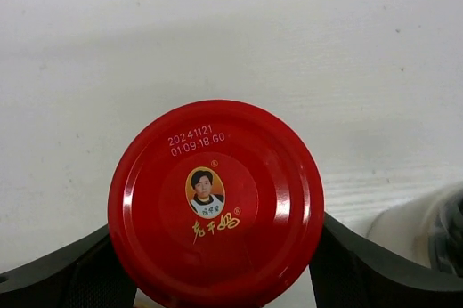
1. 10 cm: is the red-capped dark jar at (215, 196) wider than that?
no
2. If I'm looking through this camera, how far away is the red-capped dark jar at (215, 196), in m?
0.102
